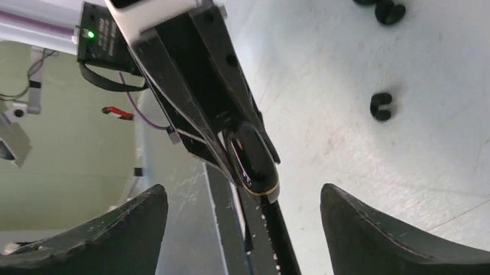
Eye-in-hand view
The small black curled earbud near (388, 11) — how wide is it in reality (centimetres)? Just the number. 2.5
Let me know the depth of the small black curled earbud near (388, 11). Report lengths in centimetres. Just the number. 27.6
